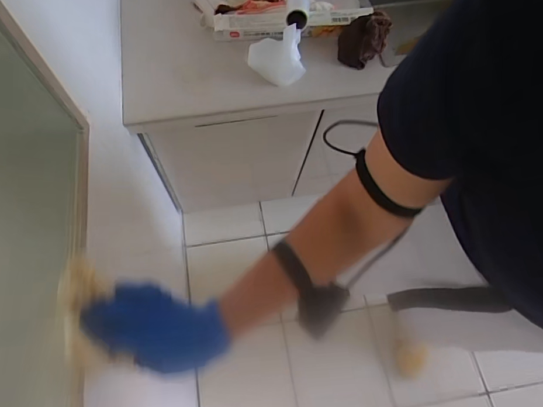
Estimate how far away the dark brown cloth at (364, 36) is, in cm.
72.9
